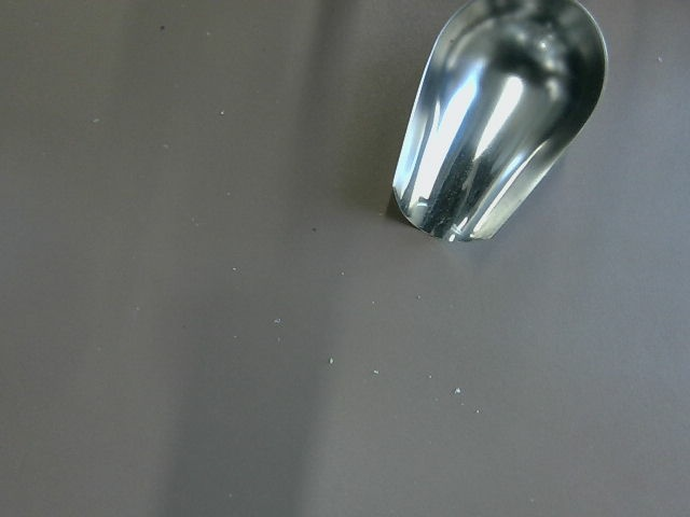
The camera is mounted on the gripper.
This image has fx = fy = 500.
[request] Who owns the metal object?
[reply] Can't tell from the photo.
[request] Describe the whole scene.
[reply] A shiny, curved metal piece that looks like a scoop lies near the top right of a plain grey surface. Small pale specks are scattered around, and soft shadows fall across the surface. Nothing else is in view.
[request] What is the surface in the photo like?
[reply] It is a plain, dark grey, flat surface with small specks scattered on it.
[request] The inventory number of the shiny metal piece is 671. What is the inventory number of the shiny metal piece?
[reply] It is 671.
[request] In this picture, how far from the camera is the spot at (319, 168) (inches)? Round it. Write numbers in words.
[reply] twelve inches
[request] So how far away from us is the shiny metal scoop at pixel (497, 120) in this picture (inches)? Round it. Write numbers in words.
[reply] eleven inches
